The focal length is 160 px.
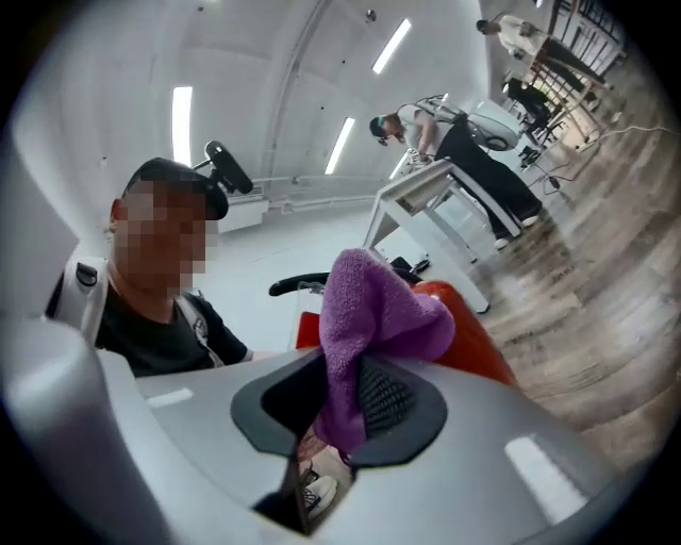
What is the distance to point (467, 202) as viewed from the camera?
62.63 inches

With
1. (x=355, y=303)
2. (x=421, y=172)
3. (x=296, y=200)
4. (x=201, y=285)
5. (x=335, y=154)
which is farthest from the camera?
(x=296, y=200)

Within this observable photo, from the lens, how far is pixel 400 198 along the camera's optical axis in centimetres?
77.4

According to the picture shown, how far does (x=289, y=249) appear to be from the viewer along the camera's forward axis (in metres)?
3.158

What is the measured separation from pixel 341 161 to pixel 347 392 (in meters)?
5.113

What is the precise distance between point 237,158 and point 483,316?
3.612 meters

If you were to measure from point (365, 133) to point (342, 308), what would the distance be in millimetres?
5284

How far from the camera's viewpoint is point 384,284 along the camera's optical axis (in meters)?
0.097

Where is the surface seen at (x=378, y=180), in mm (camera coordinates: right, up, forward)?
(1348, 3515, 5890)

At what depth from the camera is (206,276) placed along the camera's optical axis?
2143 millimetres

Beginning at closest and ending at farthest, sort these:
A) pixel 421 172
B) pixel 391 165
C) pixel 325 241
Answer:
pixel 421 172 < pixel 325 241 < pixel 391 165

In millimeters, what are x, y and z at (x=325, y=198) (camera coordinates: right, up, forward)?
(-486, 1746, 3813)

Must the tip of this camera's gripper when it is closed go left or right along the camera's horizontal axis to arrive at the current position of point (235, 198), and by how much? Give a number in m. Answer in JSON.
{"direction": "left", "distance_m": 1.808}

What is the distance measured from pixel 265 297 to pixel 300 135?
329.8cm

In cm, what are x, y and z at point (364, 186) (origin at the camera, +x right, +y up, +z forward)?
(72.2, 295.6, 543.7)

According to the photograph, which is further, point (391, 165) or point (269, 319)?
point (391, 165)

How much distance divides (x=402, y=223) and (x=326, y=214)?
3.894 metres

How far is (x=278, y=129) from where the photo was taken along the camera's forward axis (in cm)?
214.1

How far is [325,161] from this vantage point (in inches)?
148.71

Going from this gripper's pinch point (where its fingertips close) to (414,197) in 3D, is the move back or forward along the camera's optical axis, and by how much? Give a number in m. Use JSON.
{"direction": "forward", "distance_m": 0.712}

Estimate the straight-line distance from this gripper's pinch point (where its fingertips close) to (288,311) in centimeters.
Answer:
260.3

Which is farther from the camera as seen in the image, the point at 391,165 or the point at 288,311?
the point at 391,165

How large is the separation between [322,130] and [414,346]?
4313 mm

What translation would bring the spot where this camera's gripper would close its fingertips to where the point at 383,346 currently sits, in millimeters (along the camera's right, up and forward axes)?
(33, 0, -6)

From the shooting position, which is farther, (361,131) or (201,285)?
(361,131)

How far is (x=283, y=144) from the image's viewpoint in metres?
2.679

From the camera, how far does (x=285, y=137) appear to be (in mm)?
2582
